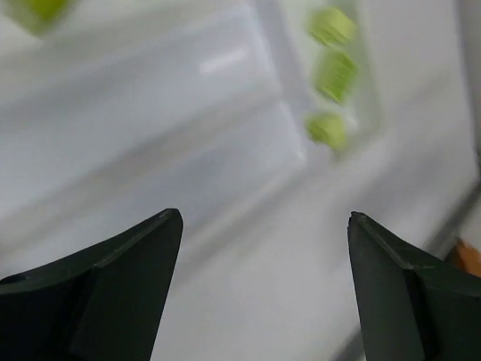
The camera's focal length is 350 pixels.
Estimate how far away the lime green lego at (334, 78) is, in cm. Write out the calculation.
Real span ≈ 4.6 cm
Endpoints: (327, 97), (345, 54)
Apparent span = √((345 − 327)² + (97 − 54)²) = 47 px
Distance from the camera = focal length × real span ÷ apparent span = 350 × 4.6 ÷ 47 = 34.3 cm
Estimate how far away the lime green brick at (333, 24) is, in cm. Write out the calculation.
Real span ≈ 3.2 cm
Endpoints: (320, 41), (343, 14)
Apparent span = √((343 − 320)² + (41 − 14)²) = 35 px
Distance from the camera = focal length × real span ÷ apparent span = 350 × 3.2 ÷ 35 = 32.0 cm
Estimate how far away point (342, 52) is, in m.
0.356
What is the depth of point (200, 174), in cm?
28.5
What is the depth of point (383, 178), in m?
0.449
